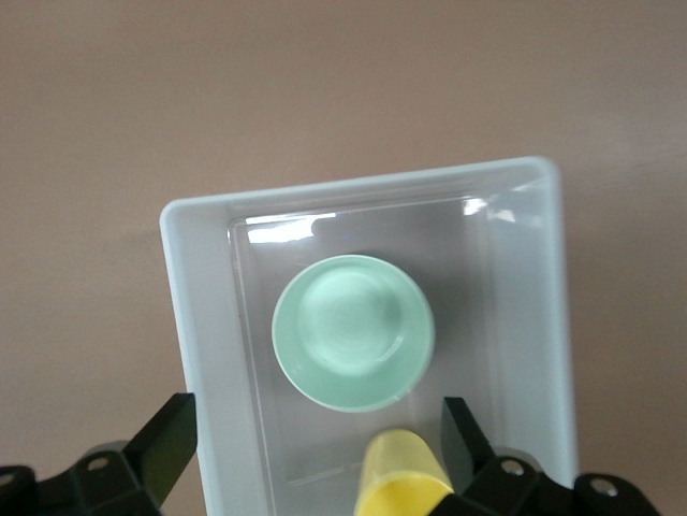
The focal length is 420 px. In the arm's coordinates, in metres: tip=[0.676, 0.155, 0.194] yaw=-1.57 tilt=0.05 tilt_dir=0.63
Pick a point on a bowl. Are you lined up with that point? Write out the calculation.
Bowl: pixel (351, 330)
Where the gripper would land: (342, 325)
Gap right in the image ≈ 0.008 m
Gap up in the image ≈ -0.005 m
Image right, in the arm's axes = (cos(yaw), sin(yaw)) = (cos(-1.57), sin(-1.57)) = (0.001, -1.000)
Image up, in the arm's axes = (-sin(yaw), cos(yaw)) = (1.000, 0.001)
Move = gap right * image right + gap up * image up = 0.008 * (0.001, -1.000) + (-0.005) * (1.000, 0.001) = (-0.005, -0.008) m
Goal = tip + move = (0.676, 0.155) + (-0.005, -0.008) = (0.671, 0.147) m
Distance to move = sqrt((-0.005)^2 + (-0.008)^2) = 0.009 m
Lined up (within 0.02 m)? 0.009 < 0.02, so yes
